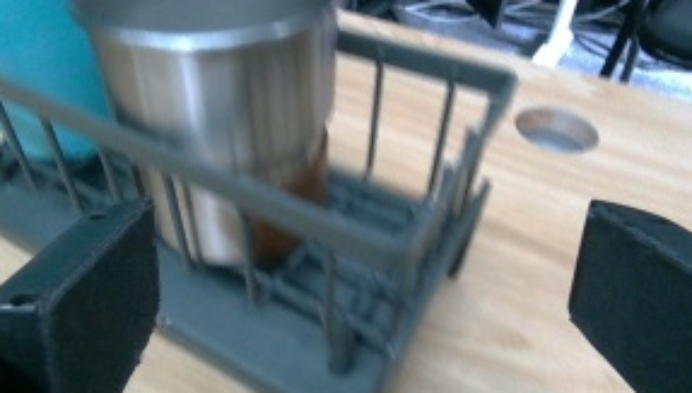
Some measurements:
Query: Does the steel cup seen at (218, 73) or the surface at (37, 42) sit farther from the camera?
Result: The surface at (37, 42) is further.
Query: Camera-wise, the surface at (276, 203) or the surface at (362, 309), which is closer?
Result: That would be the surface at (276, 203).
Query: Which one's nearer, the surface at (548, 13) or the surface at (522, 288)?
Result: The surface at (522, 288) is closer to the camera.
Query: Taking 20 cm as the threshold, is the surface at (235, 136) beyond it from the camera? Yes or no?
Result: No
